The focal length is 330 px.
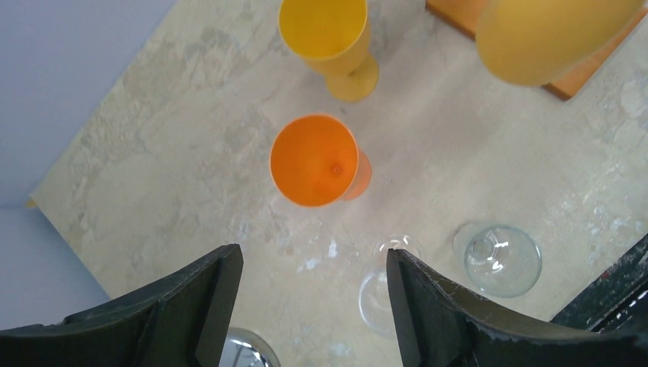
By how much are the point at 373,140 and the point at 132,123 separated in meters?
0.39

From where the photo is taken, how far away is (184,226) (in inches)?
19.94

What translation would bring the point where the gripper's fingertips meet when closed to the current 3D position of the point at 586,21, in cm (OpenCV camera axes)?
(14.3, -11.1, 2.3)

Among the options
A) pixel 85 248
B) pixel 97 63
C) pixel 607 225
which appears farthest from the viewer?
pixel 85 248

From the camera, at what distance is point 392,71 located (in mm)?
441

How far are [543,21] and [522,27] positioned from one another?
13 mm

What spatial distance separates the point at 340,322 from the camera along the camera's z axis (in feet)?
1.48

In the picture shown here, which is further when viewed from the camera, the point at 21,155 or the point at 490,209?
the point at 21,155

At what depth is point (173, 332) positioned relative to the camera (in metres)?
0.07

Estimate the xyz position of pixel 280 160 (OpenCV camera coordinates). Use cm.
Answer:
(-4.6, -2.5, 31.0)

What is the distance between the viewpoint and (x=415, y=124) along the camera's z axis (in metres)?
0.43

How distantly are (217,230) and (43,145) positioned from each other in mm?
329

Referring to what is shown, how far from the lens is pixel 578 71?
0.37m

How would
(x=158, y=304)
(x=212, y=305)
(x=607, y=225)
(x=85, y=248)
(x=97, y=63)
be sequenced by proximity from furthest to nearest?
(x=85, y=248), (x=97, y=63), (x=607, y=225), (x=212, y=305), (x=158, y=304)

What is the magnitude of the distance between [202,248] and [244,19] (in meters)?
0.35

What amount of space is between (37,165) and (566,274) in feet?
2.65

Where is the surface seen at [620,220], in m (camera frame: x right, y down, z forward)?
(0.342, 0.040, 0.380)

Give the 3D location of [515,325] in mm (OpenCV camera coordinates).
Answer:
(23, 17, 40)

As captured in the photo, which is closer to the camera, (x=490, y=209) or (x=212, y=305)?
(x=212, y=305)

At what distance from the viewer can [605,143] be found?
0.38 metres

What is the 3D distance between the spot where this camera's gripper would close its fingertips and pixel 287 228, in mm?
327

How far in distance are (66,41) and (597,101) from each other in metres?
0.69

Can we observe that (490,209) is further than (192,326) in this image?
Yes

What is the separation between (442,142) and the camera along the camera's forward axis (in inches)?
16.73

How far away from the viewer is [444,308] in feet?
0.23

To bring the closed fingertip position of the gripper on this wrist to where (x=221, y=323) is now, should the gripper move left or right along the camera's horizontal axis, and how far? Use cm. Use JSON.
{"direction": "left", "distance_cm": 2.5}

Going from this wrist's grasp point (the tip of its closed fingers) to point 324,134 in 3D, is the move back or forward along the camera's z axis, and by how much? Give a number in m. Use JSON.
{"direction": "forward", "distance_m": 0.166}
